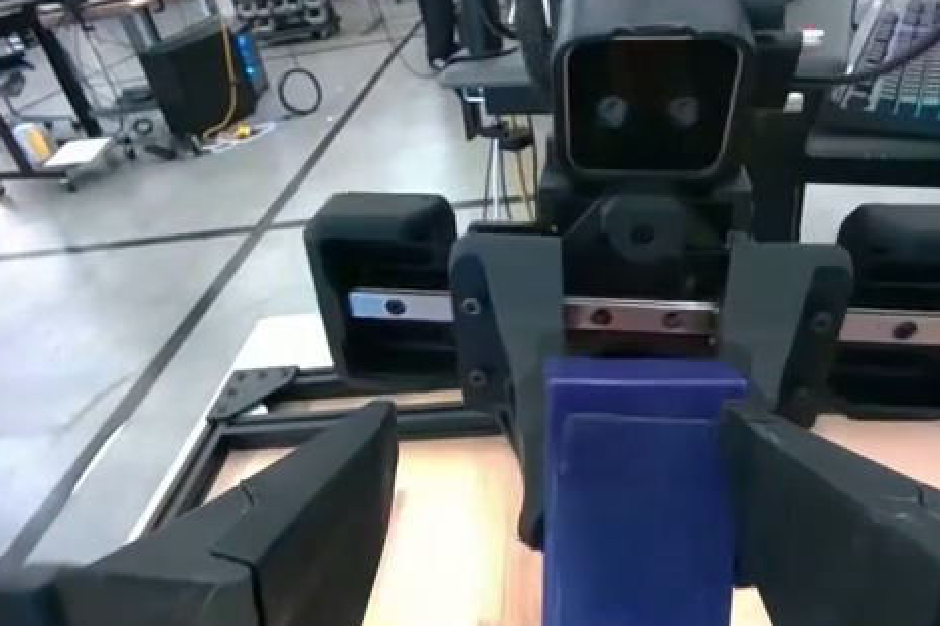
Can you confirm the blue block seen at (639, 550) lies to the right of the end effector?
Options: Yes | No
Yes

